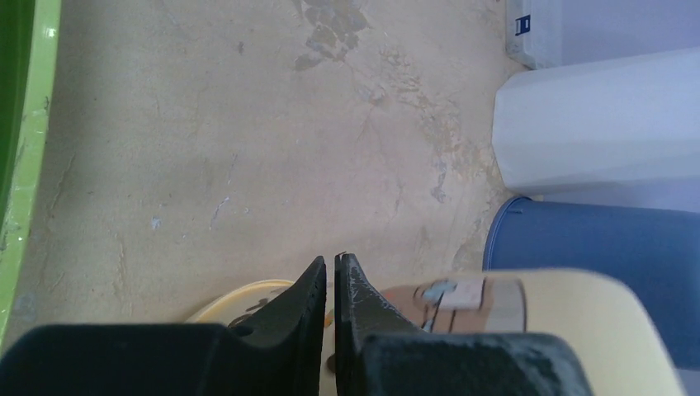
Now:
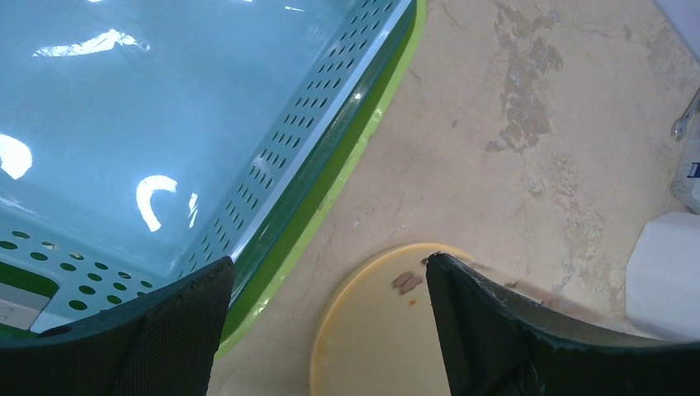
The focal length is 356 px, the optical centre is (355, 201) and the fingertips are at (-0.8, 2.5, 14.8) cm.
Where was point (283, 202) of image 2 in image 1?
out of view
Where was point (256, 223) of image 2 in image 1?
out of view
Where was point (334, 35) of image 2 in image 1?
out of view
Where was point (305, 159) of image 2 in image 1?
out of view
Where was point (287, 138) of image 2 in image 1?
out of view
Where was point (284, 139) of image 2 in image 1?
out of view
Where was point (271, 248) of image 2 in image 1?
out of view
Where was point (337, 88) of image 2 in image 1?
out of view
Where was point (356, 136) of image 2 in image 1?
[19, 112]
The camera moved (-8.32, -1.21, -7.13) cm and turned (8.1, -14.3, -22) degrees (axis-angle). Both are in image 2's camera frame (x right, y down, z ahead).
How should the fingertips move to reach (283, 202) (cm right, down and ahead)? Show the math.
In image 1: out of view, so can't triangulate
Depth by eye ~ 22.5 cm
Right of the camera = (x - centre x) * depth / focal length = (283 - 355) * 22.5 / 356 = -4.6 cm
Down from the camera = (y - centre y) * depth / focal length = (202 - 201) * 22.5 / 356 = 0.1 cm
From the fingertips = (right, down, depth) - fingertips = (-4.6, 0.1, 22.5) - (-0.8, 2.5, 14.8) = (-3.8, -2.4, 7.7) cm
Between the fingers? no
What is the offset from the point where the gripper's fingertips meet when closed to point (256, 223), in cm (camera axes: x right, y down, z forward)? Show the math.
In image 1: out of view, so can't triangulate
Depth by eye ~ 21.4 cm
Right of the camera = (x - centre x) * depth / focal length = (256 - 355) * 21.4 / 356 = -6.0 cm
Down from the camera = (y - centre y) * depth / focal length = (223 - 201) * 21.4 / 356 = 1.3 cm
From the fingertips = (right, down, depth) - fingertips = (-6.0, 1.3, 21.4) - (-0.8, 2.5, 14.8) = (-5.2, -1.2, 6.6) cm
Between the fingers? no
